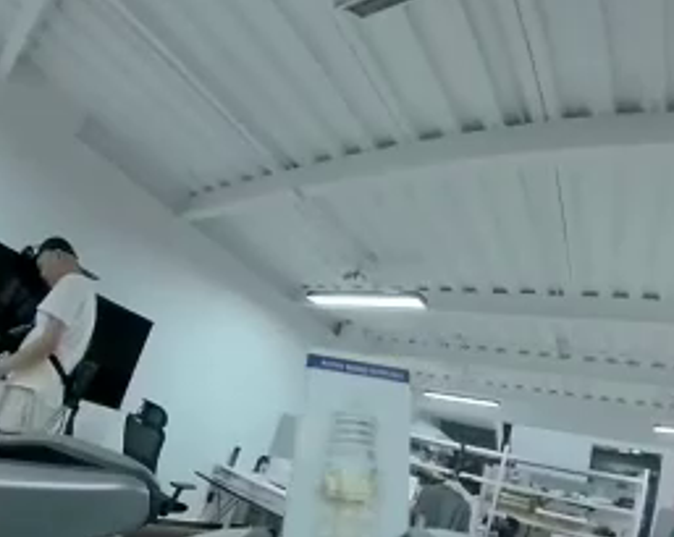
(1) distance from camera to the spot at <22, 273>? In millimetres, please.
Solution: 1945 mm, roughly.
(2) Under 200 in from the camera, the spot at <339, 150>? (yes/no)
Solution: yes
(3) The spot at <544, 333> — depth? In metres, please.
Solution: The depth is 3.458 m.
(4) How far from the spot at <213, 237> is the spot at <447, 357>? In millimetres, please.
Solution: Straight line: 2834 mm.
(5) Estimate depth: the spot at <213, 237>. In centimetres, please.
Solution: Its depth is about 354.6 cm.
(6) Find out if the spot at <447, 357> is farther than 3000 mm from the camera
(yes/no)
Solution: yes
